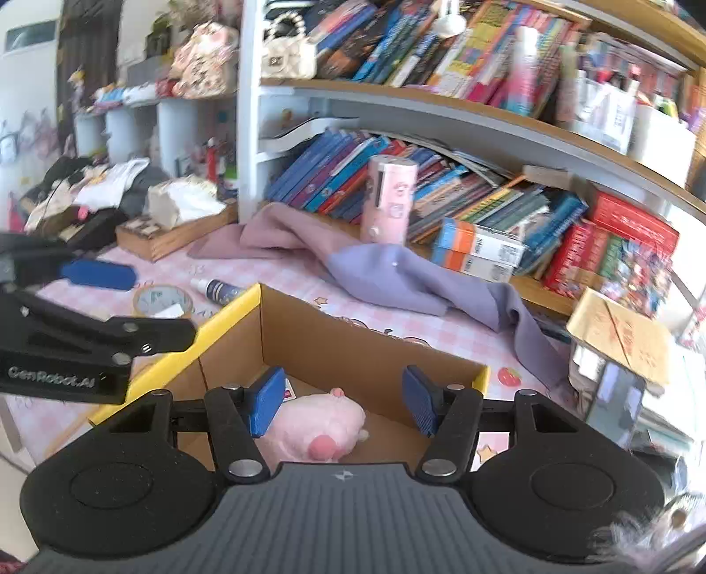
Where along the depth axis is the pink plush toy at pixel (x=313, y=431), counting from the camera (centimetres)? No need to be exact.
24 centimetres.

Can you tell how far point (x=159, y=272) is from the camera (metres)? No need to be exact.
0.54 metres.

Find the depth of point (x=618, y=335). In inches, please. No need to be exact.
13 inches.

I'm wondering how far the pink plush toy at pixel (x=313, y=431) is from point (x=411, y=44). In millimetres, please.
606 millimetres.

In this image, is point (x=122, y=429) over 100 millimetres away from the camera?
No.

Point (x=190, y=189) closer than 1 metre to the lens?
Yes.

